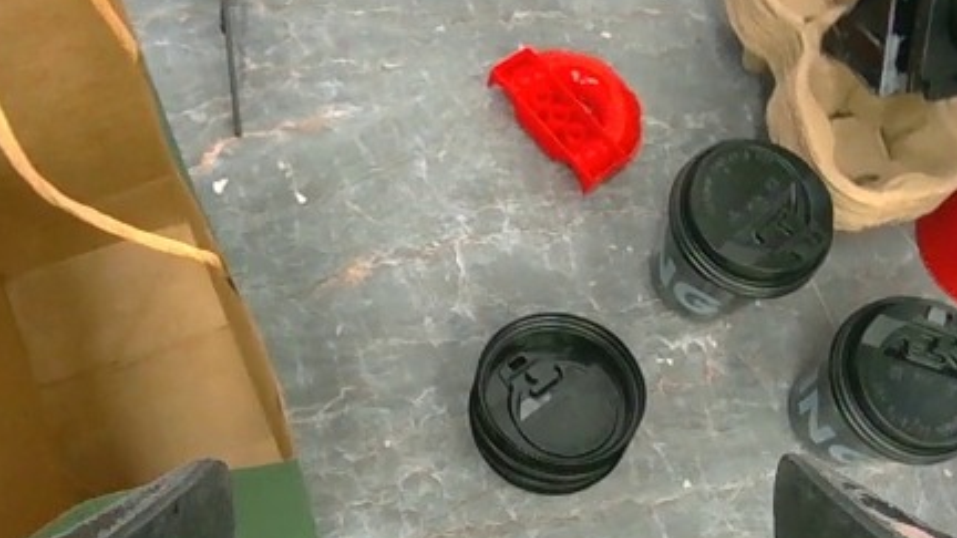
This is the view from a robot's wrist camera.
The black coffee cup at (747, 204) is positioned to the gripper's right.
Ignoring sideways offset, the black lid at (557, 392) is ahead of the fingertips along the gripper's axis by 23.9 centimetres.
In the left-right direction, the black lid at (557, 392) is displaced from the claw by 2.8 centimetres to the right.
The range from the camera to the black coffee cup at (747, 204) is 50.3 centimetres.
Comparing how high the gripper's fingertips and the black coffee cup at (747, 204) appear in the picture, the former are lower.
